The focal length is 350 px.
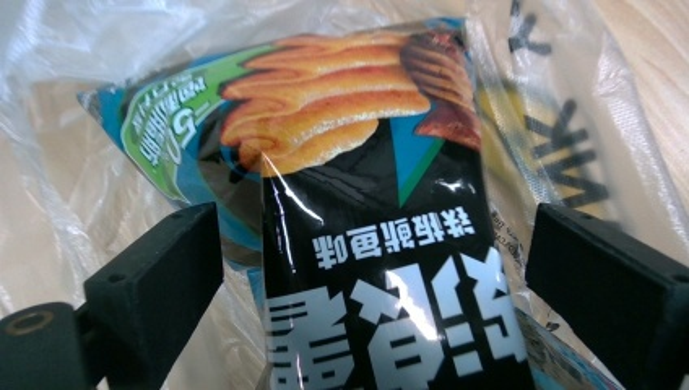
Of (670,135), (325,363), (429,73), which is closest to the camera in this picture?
(325,363)

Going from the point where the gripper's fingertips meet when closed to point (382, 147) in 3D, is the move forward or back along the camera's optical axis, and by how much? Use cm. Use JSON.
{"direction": "back", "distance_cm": 3.0}

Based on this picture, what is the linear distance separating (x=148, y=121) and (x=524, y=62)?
0.517 feet

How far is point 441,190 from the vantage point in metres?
0.079

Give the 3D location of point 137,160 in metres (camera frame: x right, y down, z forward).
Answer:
(-0.070, -0.012, 0.119)

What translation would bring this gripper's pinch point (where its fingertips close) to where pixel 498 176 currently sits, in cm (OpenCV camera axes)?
(7.0, -1.6, 6.7)

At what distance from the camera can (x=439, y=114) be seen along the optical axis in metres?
0.092

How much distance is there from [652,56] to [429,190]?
0.775ft

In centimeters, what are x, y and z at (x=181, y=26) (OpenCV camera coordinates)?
(-5.7, -5.9, 12.3)

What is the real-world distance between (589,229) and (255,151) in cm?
7.6

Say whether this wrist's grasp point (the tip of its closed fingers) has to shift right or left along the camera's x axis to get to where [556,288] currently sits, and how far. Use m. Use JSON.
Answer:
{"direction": "right", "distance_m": 0.043}

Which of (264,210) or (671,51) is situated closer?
(264,210)

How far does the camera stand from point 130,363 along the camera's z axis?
6.1 centimetres

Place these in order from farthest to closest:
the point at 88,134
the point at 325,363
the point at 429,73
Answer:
1. the point at 88,134
2. the point at 429,73
3. the point at 325,363

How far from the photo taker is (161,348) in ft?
0.220

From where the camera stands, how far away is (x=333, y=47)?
0.109 meters

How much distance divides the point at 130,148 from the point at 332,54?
0.075 m

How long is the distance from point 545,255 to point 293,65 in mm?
85

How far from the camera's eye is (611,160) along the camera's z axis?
5.72 inches

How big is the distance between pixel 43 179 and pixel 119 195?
3.1 centimetres

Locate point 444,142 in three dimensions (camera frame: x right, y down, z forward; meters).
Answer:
(0.025, -0.013, 0.087)

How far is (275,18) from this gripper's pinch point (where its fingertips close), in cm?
9.7

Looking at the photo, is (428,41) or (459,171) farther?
(428,41)

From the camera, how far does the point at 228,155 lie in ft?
0.275

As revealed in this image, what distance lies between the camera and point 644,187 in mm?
137

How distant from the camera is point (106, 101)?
0.124 m
